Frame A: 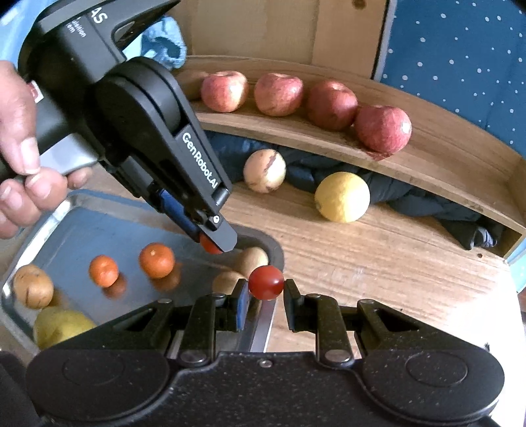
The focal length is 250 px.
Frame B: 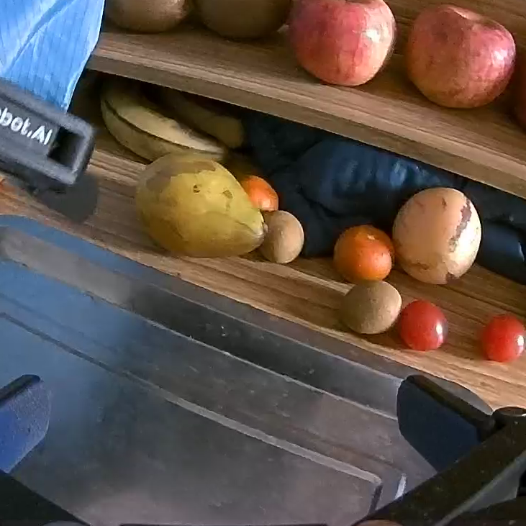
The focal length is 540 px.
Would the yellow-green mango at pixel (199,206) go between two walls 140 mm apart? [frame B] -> Yes
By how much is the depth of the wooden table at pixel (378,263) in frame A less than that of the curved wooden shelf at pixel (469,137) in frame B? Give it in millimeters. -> 39 mm
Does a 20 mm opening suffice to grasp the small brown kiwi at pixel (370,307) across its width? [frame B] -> No
